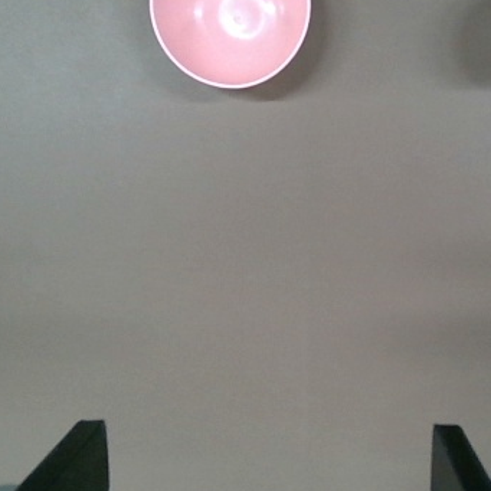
side offset from the gripper to the bowl at column 229, row 2 (millimetres; positive means right): -60
Aim at the bowl at column 229, row 2 image vertical direction: up
fingertip advance needed to reach the bowl at column 229, row 2 (millimetres): 369
